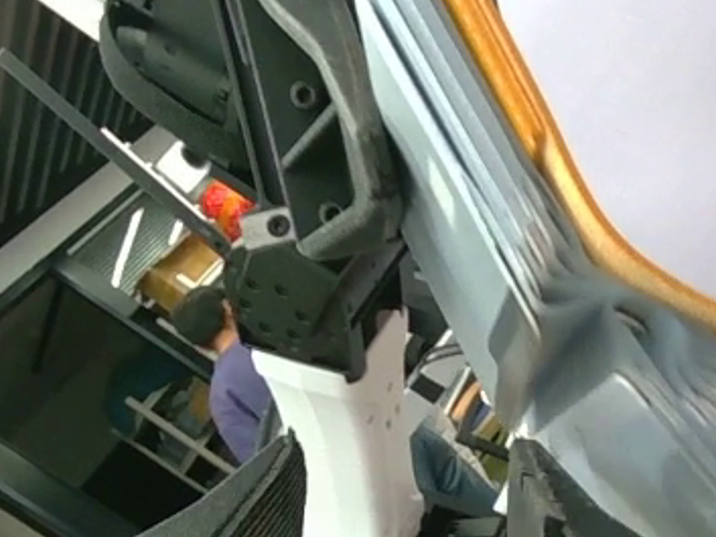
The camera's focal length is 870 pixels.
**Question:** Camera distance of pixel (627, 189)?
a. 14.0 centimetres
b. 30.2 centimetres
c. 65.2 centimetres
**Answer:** c

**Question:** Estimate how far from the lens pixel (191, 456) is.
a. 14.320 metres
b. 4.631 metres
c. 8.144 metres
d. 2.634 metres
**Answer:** b

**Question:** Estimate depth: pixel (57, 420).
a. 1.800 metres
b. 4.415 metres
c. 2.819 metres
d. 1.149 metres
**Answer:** b

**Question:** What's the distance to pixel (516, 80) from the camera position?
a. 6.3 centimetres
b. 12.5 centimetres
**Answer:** b

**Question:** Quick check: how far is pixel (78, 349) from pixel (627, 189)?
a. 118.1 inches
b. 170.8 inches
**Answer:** b

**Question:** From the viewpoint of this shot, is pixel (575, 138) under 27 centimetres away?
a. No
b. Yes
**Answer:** a

